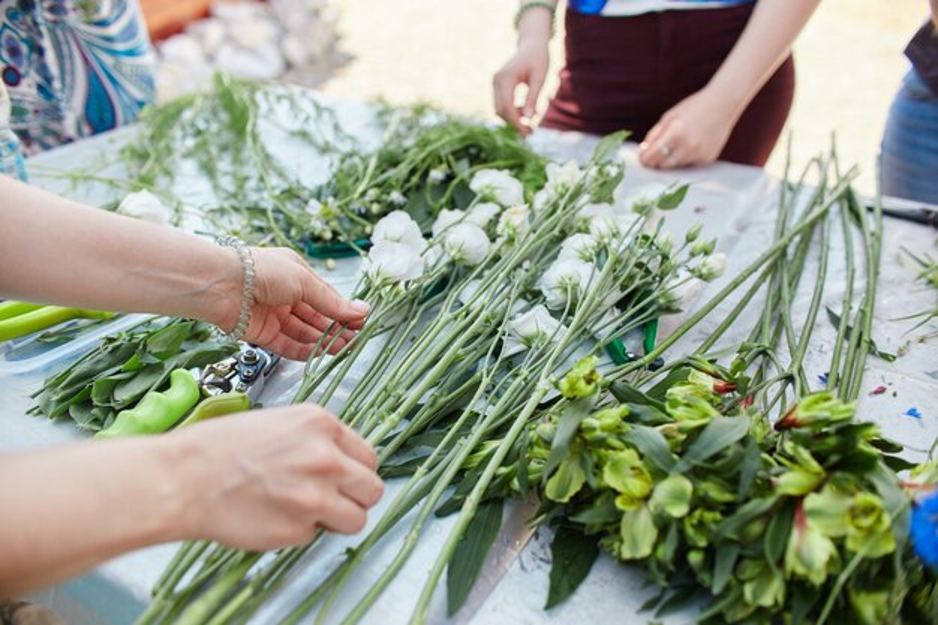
what depth is the pruning shears at pixel column 198, row 394 at
No need to be exact. Reply in plain English.
From the lens, the pruning shears at pixel column 198, row 394 are about 783 mm away.
Please report the distance between the lens and the green leaf at pixel column 472, row 553. No need to be exact. Reply in plain English.
From the viewpoint of this photo, the green leaf at pixel column 472, row 553 is 680 mm away.
What's the camera's distance to the silver chain bracelet at pixel column 247, row 284? No need to be exact. Reply in plain English.
The camera depth at the silver chain bracelet at pixel column 247, row 284 is 805 mm.
how far is the silver chain bracelet at pixel column 247, row 284 from the green leaf at pixel column 472, row 553 in real life
No need to be exact. Reply in plain English.
A string stretched from the green leaf at pixel column 472, row 553 to the silver chain bracelet at pixel column 247, row 284 would measure 274 mm.
Guess how far the point at column 654, row 534 is from the lens. No need to be exact. Reply in plain English.
From the viewpoint of this photo, the point at column 654, row 534 is 632 mm away.
So how far away from us is the point at column 14, row 279 in this picture? No need to be exact. Reply in plain English.
The depth of the point at column 14, row 279 is 720 mm.
